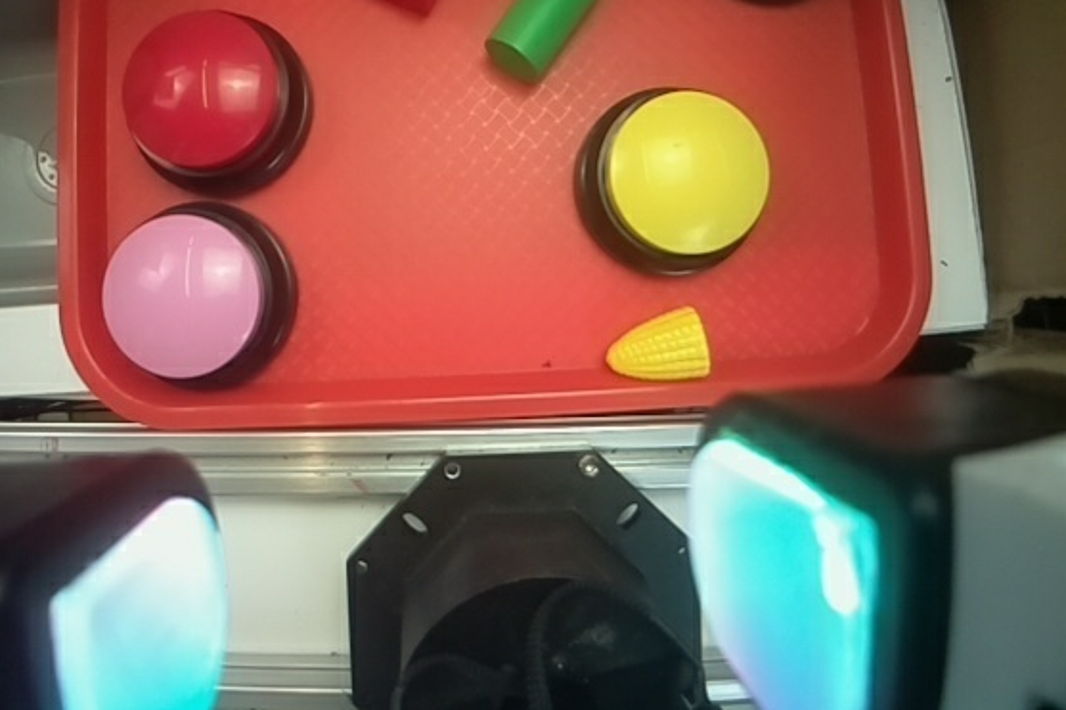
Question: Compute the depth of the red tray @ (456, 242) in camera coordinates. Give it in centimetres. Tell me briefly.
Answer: The red tray @ (456, 242) is at a depth of 30.2 centimetres.

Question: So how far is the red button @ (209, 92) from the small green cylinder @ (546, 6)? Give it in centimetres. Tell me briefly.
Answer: Between the red button @ (209, 92) and the small green cylinder @ (546, 6), the distance is 15.5 centimetres.

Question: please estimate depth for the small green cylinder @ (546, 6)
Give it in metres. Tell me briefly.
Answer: The range from the camera to the small green cylinder @ (546, 6) is 0.282 metres.

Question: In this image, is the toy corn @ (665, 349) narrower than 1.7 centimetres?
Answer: No

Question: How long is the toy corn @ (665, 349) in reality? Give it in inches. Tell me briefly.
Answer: The estimate for the length of the toy corn @ (665, 349) is 1.8 inches.

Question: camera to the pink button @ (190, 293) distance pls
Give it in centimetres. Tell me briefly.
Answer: Relative to the camera, the pink button @ (190, 293) sits at a depth of 26.2 centimetres.

